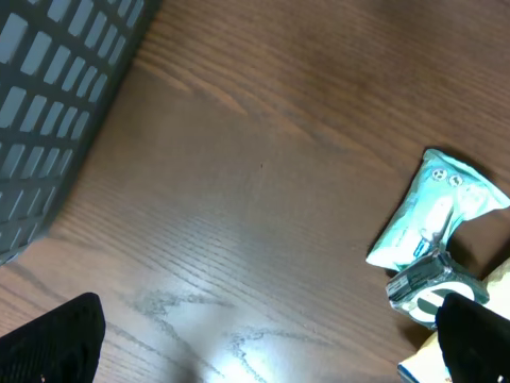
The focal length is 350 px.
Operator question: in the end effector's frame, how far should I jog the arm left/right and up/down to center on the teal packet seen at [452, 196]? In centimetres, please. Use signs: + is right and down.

(16.8, 6.8)

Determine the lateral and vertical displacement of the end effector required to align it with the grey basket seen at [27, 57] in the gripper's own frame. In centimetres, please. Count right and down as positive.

(-14.0, -5.5)

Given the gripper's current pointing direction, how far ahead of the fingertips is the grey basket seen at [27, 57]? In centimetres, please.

14.3

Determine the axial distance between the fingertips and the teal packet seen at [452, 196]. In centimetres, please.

20.7

